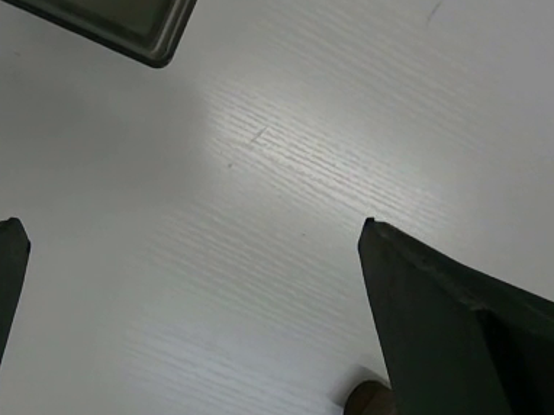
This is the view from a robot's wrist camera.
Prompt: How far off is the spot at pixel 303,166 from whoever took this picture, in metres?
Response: around 0.304 m

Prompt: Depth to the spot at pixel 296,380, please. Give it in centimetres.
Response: around 33.7 cm

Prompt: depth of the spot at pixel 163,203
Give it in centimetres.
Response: around 29.1 cm

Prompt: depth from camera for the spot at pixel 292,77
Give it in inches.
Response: around 11.4 in

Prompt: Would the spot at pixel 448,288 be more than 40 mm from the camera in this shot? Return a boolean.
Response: true

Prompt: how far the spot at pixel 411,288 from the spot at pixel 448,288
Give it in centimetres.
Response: around 1.6 cm

